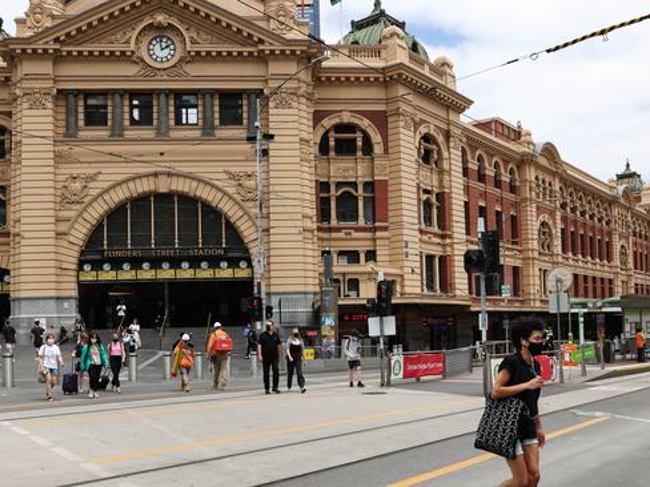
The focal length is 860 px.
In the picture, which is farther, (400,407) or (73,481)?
(400,407)

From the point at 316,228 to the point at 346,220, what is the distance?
8.80 ft

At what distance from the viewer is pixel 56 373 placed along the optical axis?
2083 cm

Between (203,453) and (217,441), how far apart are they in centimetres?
110

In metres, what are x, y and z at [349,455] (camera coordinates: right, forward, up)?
(0.34, 11.78, -2.90)

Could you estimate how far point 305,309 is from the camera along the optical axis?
4430 centimetres

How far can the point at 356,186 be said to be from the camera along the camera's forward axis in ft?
160

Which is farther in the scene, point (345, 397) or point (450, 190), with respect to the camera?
point (450, 190)

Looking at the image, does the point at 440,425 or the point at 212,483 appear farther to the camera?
the point at 440,425

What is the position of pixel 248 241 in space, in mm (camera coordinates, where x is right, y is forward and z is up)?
(-3954, 44425, 103)

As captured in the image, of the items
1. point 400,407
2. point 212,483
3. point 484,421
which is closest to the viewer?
point 484,421

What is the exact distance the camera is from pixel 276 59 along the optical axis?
4502 centimetres

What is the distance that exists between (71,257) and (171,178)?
21.0 ft

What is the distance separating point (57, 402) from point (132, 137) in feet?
86.9

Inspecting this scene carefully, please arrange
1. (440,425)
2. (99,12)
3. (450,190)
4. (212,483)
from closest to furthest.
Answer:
(212,483) < (440,425) < (99,12) < (450,190)

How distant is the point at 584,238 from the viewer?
7645 cm

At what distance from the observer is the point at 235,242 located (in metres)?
45.0

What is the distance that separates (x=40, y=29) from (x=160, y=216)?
36.6 feet

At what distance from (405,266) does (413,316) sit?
3275mm

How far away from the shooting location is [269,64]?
44.9 meters

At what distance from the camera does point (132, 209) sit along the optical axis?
44637 millimetres

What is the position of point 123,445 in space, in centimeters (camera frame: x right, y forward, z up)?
(-295, 1254, -295)

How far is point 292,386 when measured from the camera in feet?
81.1
